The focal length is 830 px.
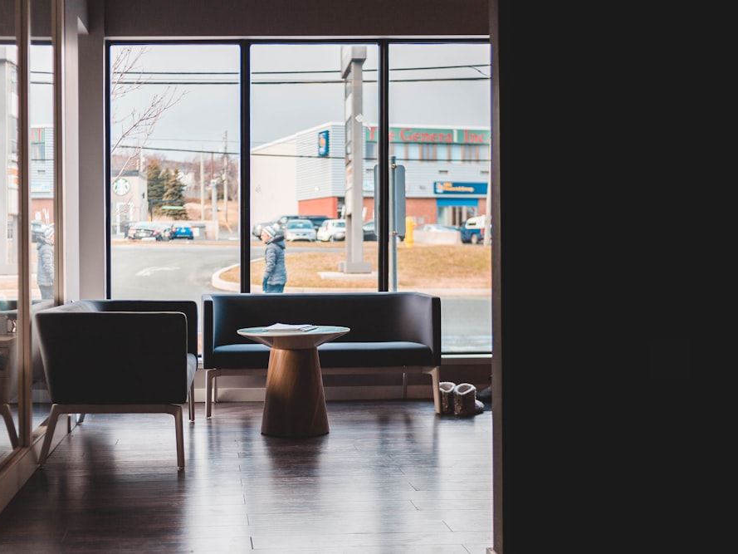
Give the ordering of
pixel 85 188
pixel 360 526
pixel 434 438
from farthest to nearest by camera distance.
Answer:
pixel 85 188 → pixel 434 438 → pixel 360 526

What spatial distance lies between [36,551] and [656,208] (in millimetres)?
2539

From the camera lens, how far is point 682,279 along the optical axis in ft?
8.37

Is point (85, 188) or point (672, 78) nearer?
point (672, 78)

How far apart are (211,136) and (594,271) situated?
479 centimetres

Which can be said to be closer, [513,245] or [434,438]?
[513,245]

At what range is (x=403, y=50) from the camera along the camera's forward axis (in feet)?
22.7

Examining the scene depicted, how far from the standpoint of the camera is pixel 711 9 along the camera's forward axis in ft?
8.24

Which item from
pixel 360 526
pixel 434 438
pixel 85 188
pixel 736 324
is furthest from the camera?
pixel 85 188

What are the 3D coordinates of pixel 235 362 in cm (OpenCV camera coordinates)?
(-97, 62, 602)

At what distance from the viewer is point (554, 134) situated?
259cm

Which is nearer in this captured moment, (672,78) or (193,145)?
(672,78)

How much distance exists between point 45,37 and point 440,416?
11.7 ft

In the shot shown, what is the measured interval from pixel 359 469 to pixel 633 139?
8.10 ft

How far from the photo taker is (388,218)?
6.95 m

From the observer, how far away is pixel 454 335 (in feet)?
23.1

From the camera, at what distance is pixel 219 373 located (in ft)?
19.8

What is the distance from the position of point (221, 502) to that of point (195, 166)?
365 cm

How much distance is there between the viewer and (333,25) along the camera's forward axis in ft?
22.1

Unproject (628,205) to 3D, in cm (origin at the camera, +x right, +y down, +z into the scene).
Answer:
(80, -22, 259)

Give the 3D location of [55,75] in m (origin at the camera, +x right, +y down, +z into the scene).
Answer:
(-1.97, -1.26, 5.18)

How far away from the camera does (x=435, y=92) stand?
273 inches

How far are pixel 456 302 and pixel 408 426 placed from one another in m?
1.75
